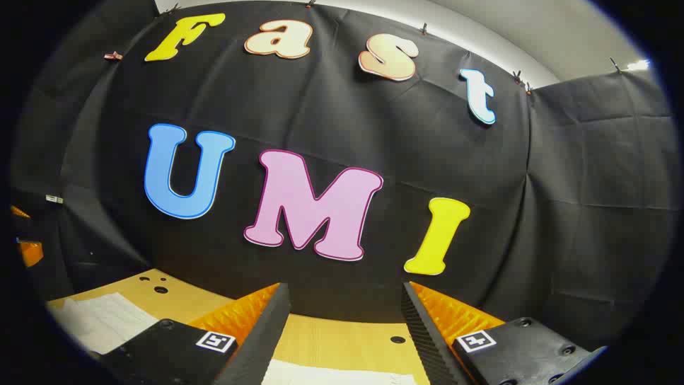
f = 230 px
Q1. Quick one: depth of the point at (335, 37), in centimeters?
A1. 66.0 centimeters.

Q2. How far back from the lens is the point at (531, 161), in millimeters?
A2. 737 millimeters.

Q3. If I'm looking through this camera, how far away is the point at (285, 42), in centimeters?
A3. 62.4 centimeters.

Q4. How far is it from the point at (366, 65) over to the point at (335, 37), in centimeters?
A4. 19.4 centimeters.

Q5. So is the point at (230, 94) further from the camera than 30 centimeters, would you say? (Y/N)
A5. Y.

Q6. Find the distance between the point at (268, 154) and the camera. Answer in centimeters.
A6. 61.3 centimeters.

